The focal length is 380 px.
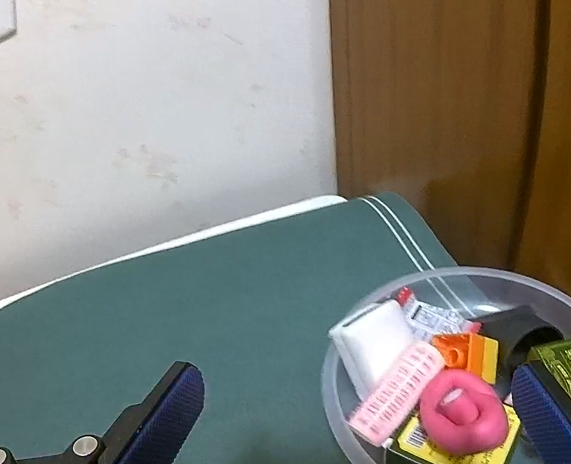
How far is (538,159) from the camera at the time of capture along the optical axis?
265mm

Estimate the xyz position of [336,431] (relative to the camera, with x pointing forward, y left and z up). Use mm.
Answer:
(203, -26, -119)

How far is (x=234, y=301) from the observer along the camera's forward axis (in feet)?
1.105

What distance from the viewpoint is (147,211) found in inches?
24.53

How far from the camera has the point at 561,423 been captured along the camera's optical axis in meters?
0.062

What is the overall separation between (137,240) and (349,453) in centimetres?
55.0

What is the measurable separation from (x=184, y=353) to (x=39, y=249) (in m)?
0.453

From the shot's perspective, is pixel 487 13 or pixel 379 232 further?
pixel 379 232

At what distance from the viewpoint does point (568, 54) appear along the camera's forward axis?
20.1 centimetres

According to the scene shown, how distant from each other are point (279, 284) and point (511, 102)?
0.269 meters

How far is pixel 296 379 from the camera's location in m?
0.277

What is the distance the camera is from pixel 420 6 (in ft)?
1.128

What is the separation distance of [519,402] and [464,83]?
0.327 m

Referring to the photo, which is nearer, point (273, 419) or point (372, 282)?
point (273, 419)

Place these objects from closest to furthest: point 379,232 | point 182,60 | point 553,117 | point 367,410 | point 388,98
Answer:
point 367,410 < point 553,117 < point 379,232 < point 388,98 < point 182,60

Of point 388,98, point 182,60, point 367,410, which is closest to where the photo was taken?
point 367,410

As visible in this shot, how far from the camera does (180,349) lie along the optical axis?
305 mm

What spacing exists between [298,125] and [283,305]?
0.410m

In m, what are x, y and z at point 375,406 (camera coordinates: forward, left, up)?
(0.189, -0.047, -0.097)

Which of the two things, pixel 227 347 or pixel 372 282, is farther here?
pixel 372 282

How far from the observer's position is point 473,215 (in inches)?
14.43

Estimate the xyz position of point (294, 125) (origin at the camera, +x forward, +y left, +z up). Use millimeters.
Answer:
(649, -11, 187)

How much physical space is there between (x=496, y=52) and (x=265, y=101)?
41.1cm
